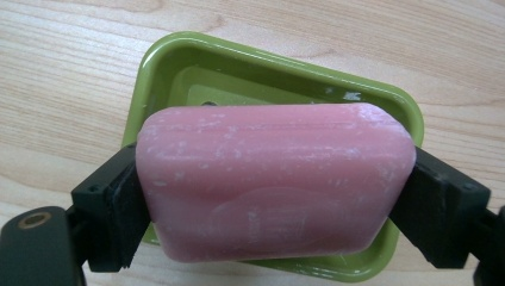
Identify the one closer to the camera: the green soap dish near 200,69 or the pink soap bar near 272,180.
the pink soap bar

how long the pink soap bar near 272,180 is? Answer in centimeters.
6.7 centimeters

